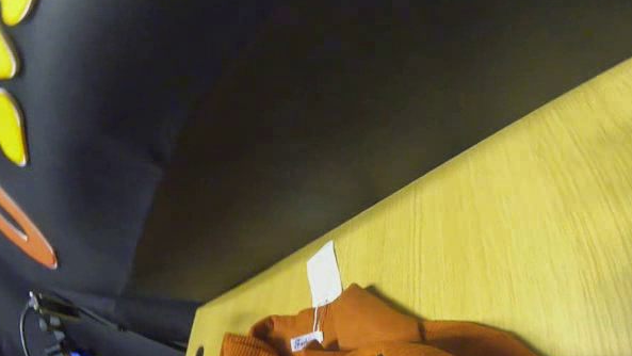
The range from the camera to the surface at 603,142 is 18.6 cm.
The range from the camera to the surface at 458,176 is 30.4 cm.
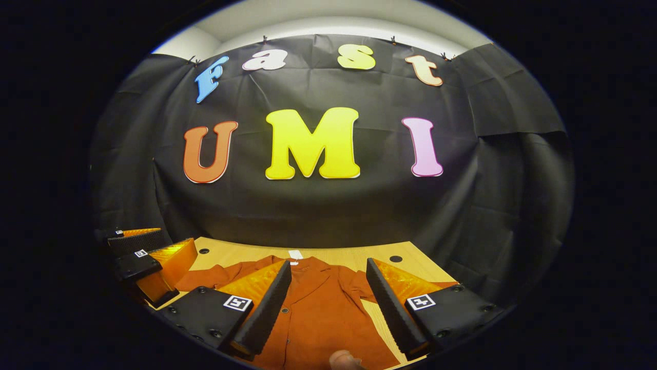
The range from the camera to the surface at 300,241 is 70.8 cm.
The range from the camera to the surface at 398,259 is 60.1 cm.
